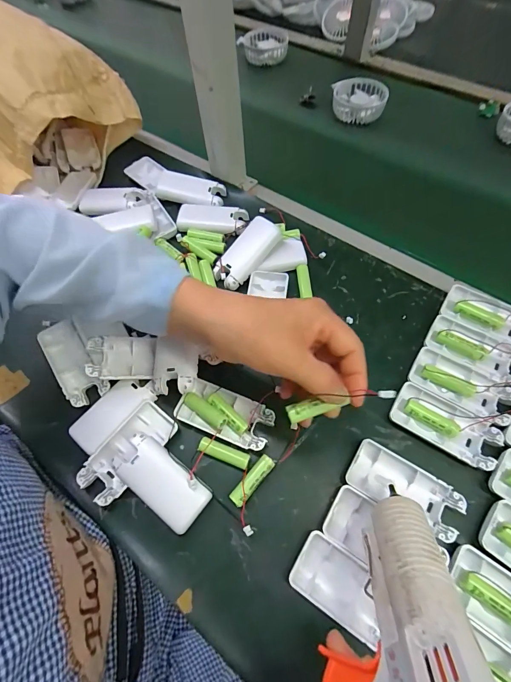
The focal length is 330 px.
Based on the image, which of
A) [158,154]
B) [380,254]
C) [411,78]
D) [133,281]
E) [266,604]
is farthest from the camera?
[411,78]

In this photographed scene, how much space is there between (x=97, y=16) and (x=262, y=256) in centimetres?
91.4

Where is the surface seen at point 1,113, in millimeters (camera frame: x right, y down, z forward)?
(-307, -275, 403)

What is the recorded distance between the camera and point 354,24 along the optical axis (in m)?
0.617

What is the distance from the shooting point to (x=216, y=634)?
0.264 meters

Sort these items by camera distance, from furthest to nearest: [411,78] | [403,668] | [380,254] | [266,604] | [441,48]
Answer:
[441,48] > [411,78] > [380,254] > [266,604] > [403,668]

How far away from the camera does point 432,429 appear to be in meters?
0.319

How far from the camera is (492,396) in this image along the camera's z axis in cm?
32.6

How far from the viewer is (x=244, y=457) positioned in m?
0.312

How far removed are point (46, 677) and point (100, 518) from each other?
0.130 m

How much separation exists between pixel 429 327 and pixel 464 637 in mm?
268

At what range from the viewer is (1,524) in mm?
196

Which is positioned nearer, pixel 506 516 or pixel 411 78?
pixel 506 516

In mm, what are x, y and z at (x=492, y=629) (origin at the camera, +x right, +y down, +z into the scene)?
(176, 215, 248)

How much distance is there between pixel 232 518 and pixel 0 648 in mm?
173

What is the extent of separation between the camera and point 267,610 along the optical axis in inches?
10.54

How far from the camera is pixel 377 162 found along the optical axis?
1.674ft

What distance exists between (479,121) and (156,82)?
2.030 ft

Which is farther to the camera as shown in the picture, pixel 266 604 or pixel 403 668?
pixel 266 604

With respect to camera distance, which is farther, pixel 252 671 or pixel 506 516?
pixel 506 516

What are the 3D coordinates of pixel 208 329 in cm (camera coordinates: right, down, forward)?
(-3.3, -0.8, 23.3)

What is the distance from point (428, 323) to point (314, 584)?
0.278 metres

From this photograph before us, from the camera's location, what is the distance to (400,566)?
8.27 inches
